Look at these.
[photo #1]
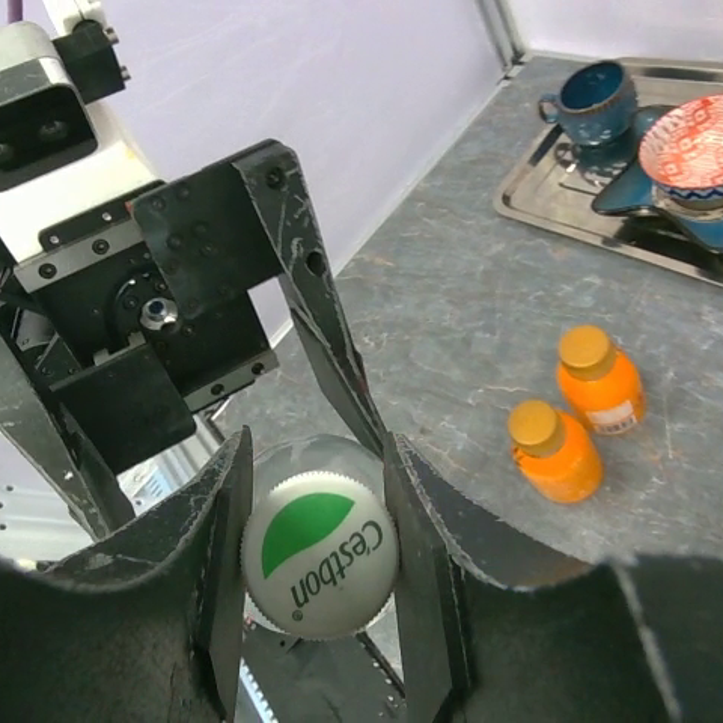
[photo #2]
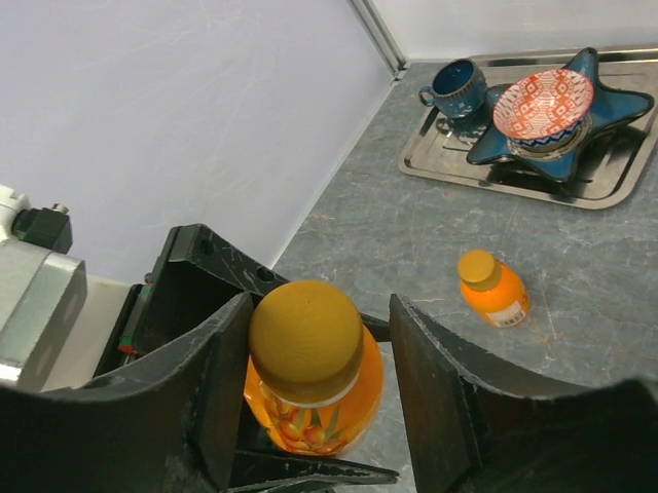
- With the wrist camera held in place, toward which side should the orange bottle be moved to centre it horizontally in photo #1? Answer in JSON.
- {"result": "left"}
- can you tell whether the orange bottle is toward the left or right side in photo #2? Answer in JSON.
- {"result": "right"}
